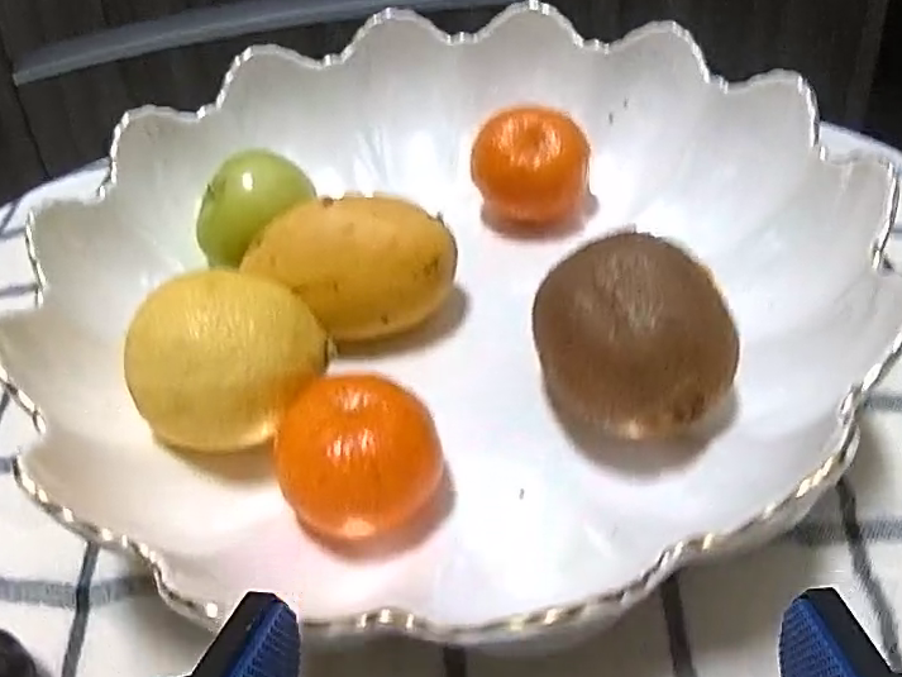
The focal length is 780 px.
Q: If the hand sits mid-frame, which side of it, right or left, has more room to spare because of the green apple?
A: right
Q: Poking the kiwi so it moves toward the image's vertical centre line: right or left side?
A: right
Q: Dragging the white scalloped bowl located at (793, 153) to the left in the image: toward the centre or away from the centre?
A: toward the centre
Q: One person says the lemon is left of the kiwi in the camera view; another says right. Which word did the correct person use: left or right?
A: left
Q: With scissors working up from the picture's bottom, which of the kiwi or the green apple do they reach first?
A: the kiwi
